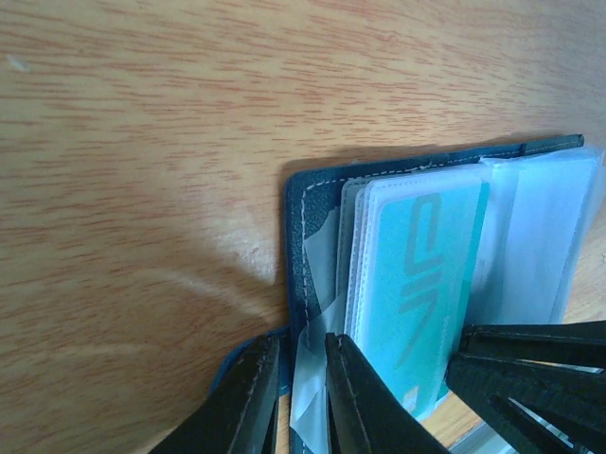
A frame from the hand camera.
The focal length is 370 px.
**Question:** In this photo, does the spot at pixel x=523, y=395 lie less than 82 millimeters from the point the shot was taken from?
**Answer:** no

**Question:** What's the camera's distance to the spot at pixel x=368, y=246? Tell me briefly.
**Answer:** About 91 millimeters from the camera.

**Question:** Is the spot at pixel x=187, y=129 nearer the camera than the spot at pixel x=486, y=115, or is it the reverse? Tell me briefly.
**Answer:** Looks like the spot at pixel x=187, y=129.

